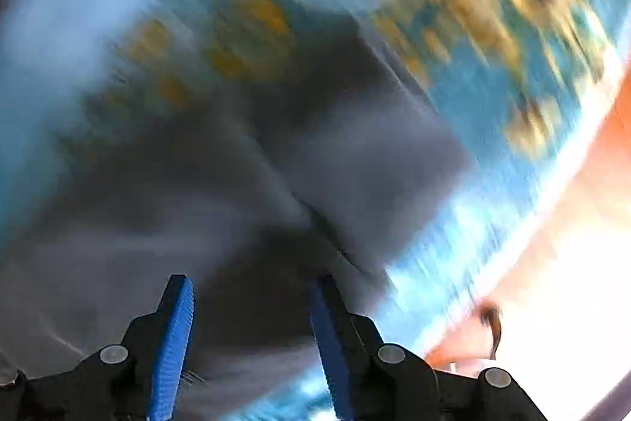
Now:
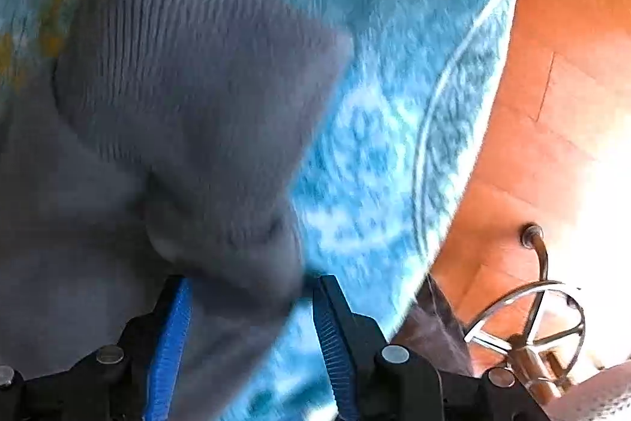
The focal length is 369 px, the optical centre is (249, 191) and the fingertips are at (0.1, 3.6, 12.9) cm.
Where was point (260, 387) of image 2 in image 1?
[292, 385]
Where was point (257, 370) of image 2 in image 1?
[297, 372]
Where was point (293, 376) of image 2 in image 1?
[320, 381]
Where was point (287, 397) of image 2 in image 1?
[306, 397]
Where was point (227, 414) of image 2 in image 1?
[251, 403]
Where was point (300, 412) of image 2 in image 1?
[308, 411]
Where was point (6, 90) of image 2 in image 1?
[149, 73]
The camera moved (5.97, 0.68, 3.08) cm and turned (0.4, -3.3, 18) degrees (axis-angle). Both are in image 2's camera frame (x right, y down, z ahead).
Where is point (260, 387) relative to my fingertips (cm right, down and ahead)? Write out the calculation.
In image 1: (292, 385)
Lens distortion: too large to triangulate
Depth by eye ≈ 14.6 cm
Right of the camera ≈ 0.5 cm
Down from the camera ≈ 8.6 cm
Offset = (right, down, depth) − fingertips = (0.5, 8.6, 14.6) − (0.1, 3.6, 12.9) = (0.4, 5.0, 1.7) cm
Between the fingers? no
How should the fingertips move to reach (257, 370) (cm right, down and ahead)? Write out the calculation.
In image 1: (297, 372)
Lens distortion: too large to triangulate
Depth by eye ≈ 13.6 cm
Right of the camera ≈ 0.3 cm
Down from the camera ≈ 7.2 cm
Offset = (right, down, depth) − fingertips = (0.3, 7.2, 13.6) − (0.1, 3.6, 12.9) = (0.2, 3.6, 0.7) cm
Between the fingers? no
